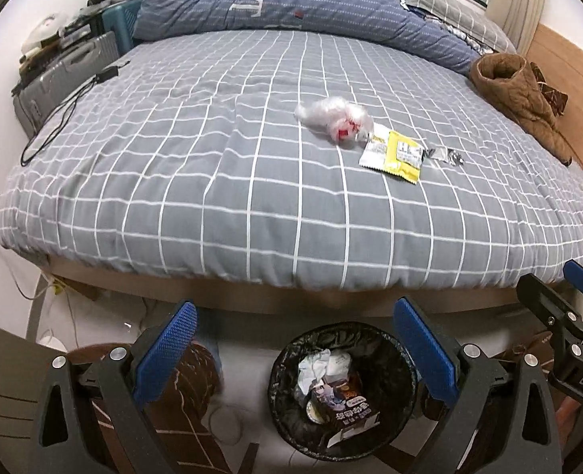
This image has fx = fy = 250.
The spot at pixel column 401, row 199 lies at roughly 9.8 inches from the camera.
The straight-line distance between the spot at pixel column 455, row 250 and the spot at pixel column 256, row 260 is 8.7 inches.
The camera sees the spot at pixel column 112, row 85 at a depth of 16.3 inches.
